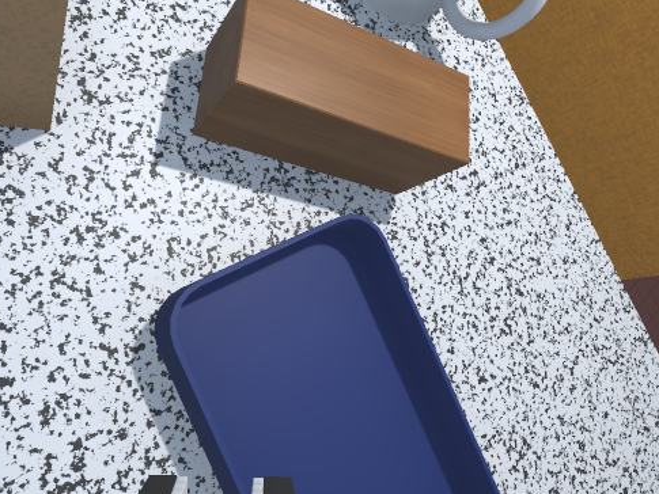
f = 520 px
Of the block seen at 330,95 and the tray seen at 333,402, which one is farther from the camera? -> The tray, I'd say.
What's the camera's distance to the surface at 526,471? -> It's 305 mm away.
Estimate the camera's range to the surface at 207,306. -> 221 mm or so.
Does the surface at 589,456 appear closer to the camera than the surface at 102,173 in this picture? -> Nope.
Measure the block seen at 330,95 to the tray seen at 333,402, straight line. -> The distance is about 139 mm.
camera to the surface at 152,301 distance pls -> Close to 212 mm.
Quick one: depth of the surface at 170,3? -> I'd estimate 241 mm.
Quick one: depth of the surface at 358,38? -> The surface at 358,38 sits about 224 mm away.
